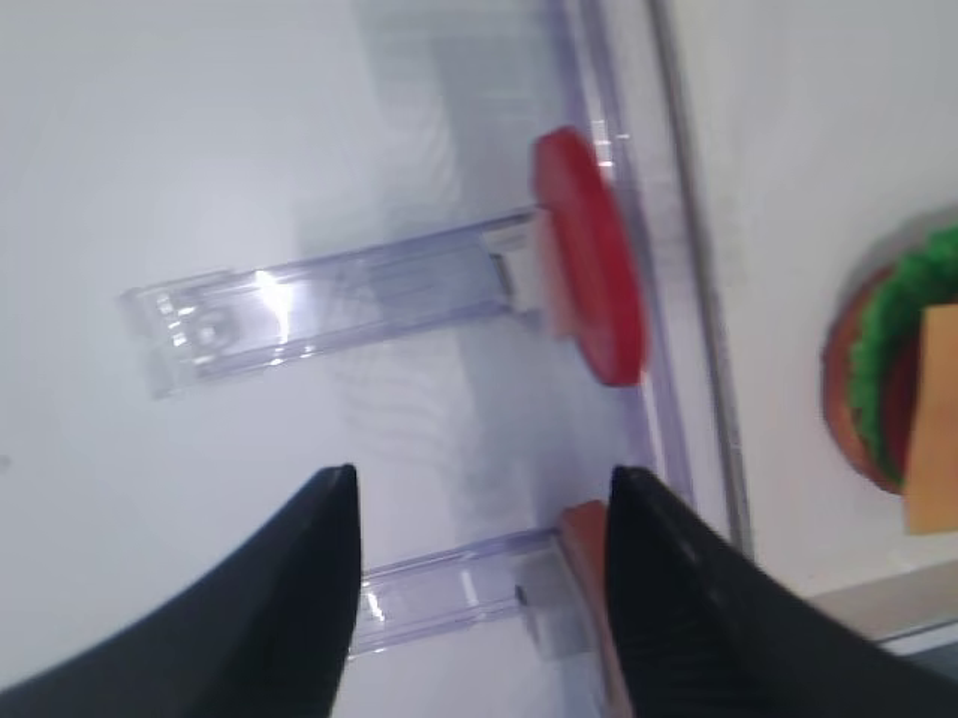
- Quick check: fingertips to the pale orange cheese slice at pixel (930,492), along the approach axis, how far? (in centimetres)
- About 12.2 centimetres.
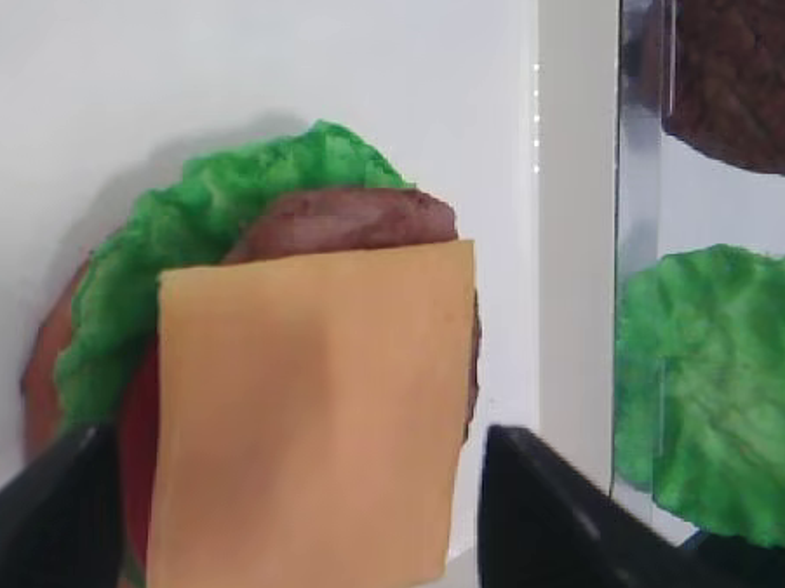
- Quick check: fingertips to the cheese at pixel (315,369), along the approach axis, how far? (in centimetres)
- About 4.7 centimetres.
